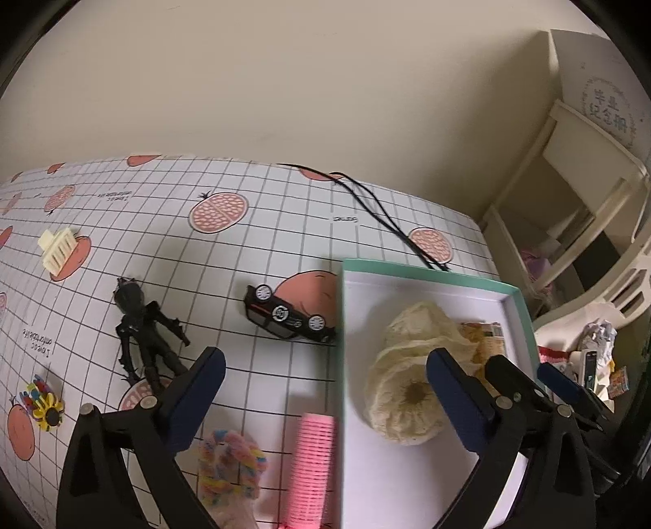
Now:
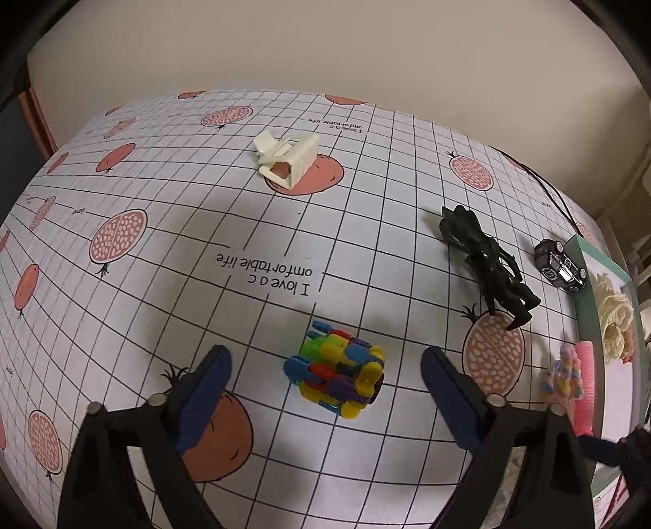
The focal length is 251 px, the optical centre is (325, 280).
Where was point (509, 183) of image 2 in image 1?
[276, 208]
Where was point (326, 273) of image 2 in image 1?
[56, 342]
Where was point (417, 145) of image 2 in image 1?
[169, 197]
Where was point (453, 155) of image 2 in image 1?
[206, 196]
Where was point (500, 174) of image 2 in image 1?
[269, 199]
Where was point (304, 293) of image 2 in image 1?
[47, 355]
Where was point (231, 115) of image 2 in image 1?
[61, 197]
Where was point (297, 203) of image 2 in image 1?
[56, 288]
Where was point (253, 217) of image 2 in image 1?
[38, 301]
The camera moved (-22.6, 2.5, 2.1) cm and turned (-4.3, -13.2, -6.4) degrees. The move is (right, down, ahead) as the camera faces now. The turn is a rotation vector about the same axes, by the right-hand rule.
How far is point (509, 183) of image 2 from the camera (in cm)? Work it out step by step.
Match in image 1: (276, 208)
Lens distortion: too large to triangulate
Estimated depth ≈ 24.9 cm
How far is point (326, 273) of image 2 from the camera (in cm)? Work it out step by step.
Match in image 1: (56, 342)
Lens distortion: too large to triangulate
Estimated depth ≈ 16.3 cm
